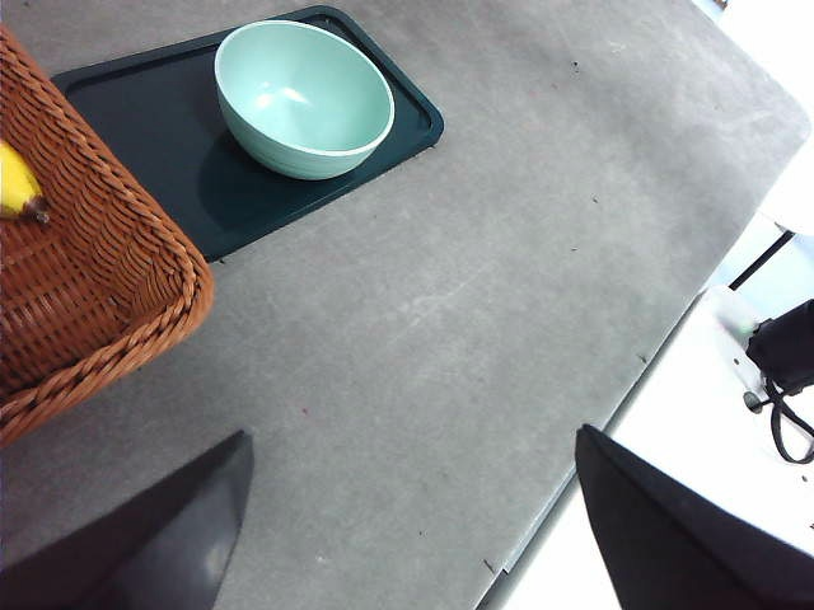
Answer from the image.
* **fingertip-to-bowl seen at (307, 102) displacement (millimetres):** left by 86, up by 62, forward by 369
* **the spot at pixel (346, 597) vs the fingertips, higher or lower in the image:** lower
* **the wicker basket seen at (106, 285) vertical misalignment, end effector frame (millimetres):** down by 31
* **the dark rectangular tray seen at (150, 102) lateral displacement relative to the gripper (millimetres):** left by 186
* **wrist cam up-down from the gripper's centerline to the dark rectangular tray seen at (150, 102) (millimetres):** up by 62
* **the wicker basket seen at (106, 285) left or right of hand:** left
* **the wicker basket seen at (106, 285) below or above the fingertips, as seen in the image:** above
